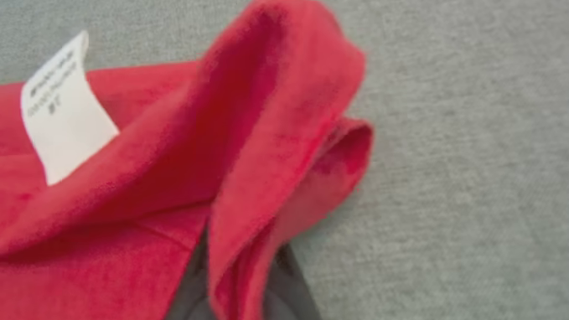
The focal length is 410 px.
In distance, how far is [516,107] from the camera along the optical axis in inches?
4.68

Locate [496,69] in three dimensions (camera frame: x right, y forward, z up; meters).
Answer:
(0.062, 0.128, 0.027)

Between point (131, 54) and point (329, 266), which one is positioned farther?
point (131, 54)

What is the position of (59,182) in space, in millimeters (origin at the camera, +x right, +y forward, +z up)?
(-55, 94, -5)

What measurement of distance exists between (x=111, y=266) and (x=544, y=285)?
0.317 feet

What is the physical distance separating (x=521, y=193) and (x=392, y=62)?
55 millimetres

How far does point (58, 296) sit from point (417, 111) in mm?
106

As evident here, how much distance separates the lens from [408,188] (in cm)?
10.6

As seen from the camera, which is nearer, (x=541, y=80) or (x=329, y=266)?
(x=329, y=266)

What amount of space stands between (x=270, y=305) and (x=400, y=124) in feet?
0.225

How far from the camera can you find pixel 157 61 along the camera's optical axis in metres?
0.144

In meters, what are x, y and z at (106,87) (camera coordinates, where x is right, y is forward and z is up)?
(-0.053, 0.119, 0.022)

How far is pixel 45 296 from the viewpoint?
9.0 cm

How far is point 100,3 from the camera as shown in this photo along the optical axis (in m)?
0.174

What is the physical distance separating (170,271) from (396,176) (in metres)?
0.062

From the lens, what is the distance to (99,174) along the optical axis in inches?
3.44

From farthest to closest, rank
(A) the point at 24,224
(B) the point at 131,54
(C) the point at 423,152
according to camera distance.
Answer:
(B) the point at 131,54, (C) the point at 423,152, (A) the point at 24,224

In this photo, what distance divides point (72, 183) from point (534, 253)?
10.6 centimetres

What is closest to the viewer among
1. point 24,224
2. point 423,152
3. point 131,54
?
point 24,224

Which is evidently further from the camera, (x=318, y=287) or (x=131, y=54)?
(x=131, y=54)

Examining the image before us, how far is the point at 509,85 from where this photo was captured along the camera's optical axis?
12.4 centimetres

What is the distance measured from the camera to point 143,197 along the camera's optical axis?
0.093m

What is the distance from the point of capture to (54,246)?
0.317 ft
